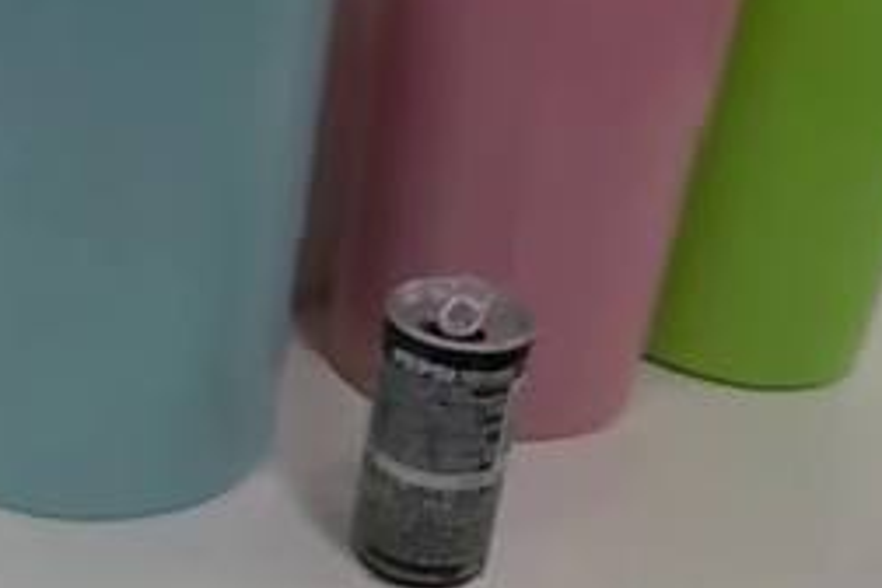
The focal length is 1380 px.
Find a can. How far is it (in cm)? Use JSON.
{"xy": [442, 428], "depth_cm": 46.8}
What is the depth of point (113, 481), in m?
0.50
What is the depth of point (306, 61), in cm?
47.1
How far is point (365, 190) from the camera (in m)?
0.59
